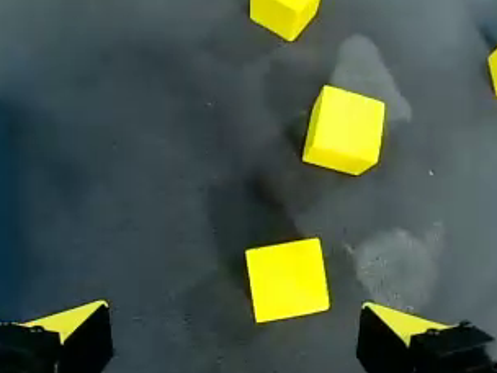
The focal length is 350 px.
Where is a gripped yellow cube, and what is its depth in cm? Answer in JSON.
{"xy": [288, 274], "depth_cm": 13.3}
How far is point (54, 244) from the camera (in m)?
0.16
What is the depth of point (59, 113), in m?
0.18
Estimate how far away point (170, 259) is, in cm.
16.3
